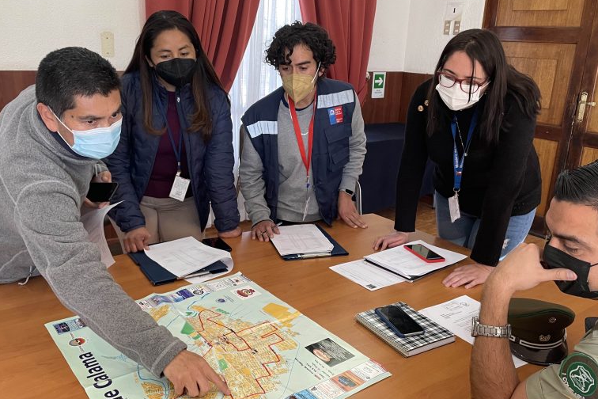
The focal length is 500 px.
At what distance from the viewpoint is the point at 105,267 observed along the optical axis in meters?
1.16

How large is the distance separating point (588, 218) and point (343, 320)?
26.8 inches

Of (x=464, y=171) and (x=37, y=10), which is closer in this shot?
(x=464, y=171)

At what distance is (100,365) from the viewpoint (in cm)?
117

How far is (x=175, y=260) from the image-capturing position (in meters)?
1.70

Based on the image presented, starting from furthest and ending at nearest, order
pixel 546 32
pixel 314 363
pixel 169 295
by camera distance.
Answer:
pixel 546 32 > pixel 169 295 > pixel 314 363

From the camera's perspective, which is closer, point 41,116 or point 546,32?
point 41,116

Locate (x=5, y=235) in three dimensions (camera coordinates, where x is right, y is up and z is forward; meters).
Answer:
(-0.82, -0.10, 1.41)

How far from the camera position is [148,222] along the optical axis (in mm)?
2214

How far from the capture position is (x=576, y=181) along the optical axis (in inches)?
41.0

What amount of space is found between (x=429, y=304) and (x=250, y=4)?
2923 millimetres

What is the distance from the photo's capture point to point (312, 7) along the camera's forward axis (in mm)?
4126

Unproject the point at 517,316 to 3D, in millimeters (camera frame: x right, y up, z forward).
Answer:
(557, -297, 1280)

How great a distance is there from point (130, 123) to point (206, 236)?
1132mm

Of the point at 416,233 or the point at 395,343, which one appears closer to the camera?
the point at 395,343

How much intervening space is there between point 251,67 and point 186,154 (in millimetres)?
2078

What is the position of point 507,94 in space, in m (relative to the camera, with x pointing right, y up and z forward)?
(0.72, 0.36, 1.74)

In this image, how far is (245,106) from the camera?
161 inches

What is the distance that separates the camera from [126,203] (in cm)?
203

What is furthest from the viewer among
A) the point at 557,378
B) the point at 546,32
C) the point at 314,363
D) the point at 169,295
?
the point at 546,32

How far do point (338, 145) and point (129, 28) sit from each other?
190 cm

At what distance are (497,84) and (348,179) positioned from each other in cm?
88

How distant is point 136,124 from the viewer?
209 centimetres
